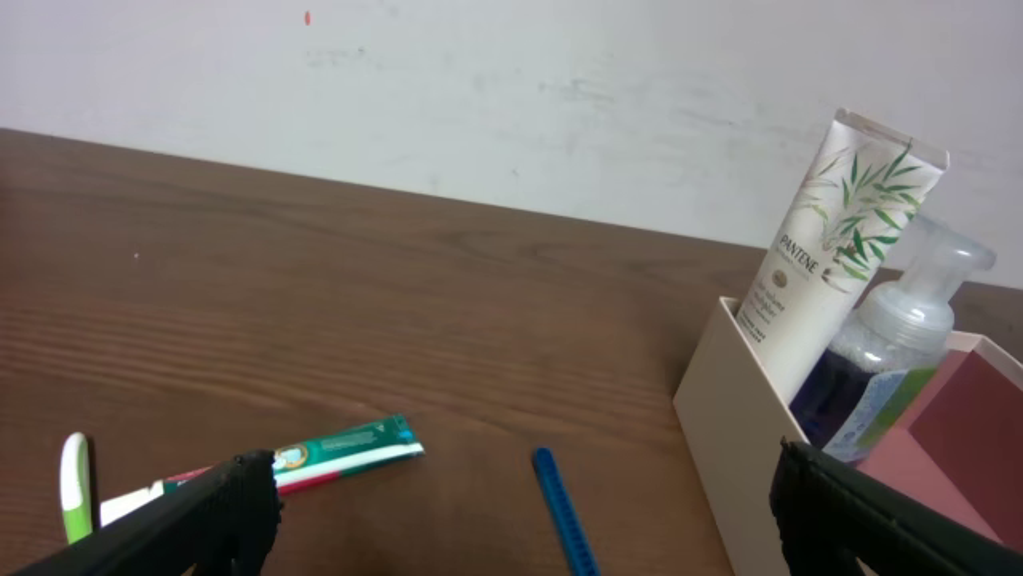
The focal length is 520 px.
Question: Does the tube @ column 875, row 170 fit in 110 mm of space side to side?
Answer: yep

